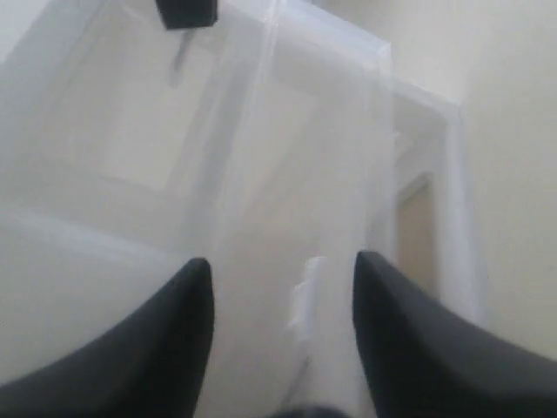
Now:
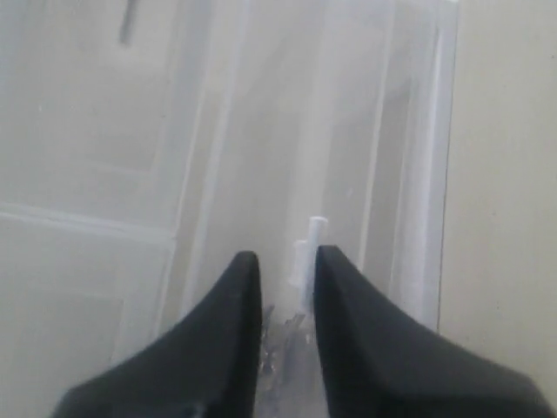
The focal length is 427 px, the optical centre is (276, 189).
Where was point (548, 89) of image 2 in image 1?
out of view
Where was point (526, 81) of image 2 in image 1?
[551, 135]
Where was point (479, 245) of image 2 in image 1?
[550, 300]
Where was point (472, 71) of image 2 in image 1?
[486, 145]
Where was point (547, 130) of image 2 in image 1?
out of view
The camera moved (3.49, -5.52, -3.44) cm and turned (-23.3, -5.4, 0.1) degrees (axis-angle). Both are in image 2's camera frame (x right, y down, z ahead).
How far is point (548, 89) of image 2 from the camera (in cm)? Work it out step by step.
Match in image 1: out of view, so can't triangulate
Estimated depth ≈ 19.3 cm
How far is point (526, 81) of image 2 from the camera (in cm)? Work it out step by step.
Match in image 1: (551, 135)
Lens distortion: small
Without the rotation = (551, 135) rotated by (23.3, 5.4, -0.1) degrees = (663, -76)
Disparity in y = -76 − 81 = -157 px
Pixels from centre = -76 − 189 = -265 px
Depth = (focal length × move down − pixels from centre × move ahead) / disparity = (427 × (-5.52) − (-265) × (-3.44)) / (-157) = (-2357.04 − 911.6) / (-157) = -3268.64 / (-157) = 20.8 cm
